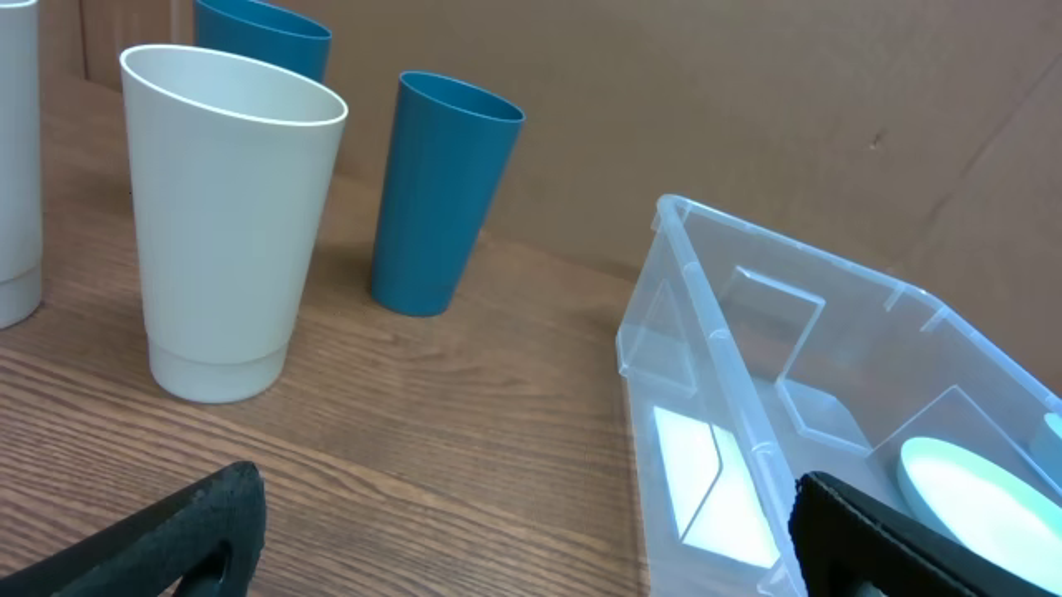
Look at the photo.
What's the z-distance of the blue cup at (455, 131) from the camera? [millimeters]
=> 340mm
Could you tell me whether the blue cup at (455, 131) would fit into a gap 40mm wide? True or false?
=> false
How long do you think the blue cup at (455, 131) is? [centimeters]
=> 18.0cm
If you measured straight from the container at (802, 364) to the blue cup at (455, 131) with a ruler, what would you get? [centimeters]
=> 38.9cm
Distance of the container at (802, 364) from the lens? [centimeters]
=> 51.3cm
